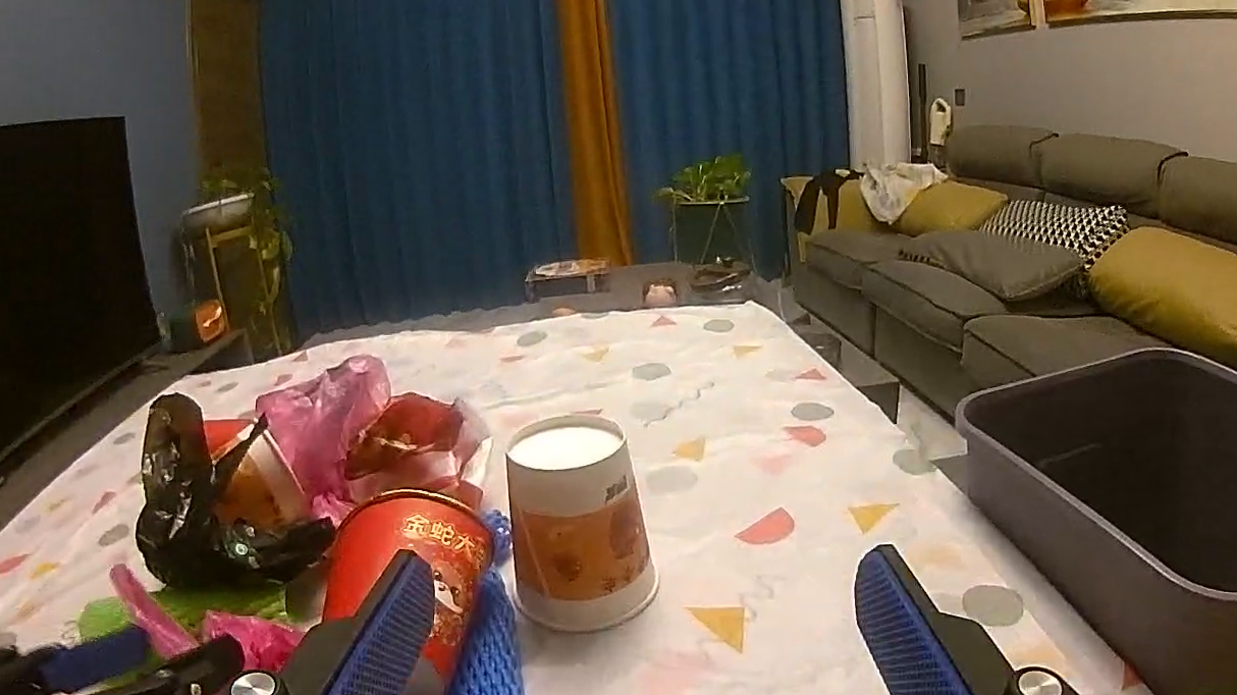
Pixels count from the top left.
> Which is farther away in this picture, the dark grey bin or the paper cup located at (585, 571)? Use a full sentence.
Between the dark grey bin and the paper cup located at (585, 571), the one lying at greater depth is the dark grey bin.
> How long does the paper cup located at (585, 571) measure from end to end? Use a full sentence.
Based on the photo, the length of the paper cup located at (585, 571) is estimated at 3.9 inches.
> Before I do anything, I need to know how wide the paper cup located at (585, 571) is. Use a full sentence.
The real width of the paper cup located at (585, 571) is roughly 2.2 inches.
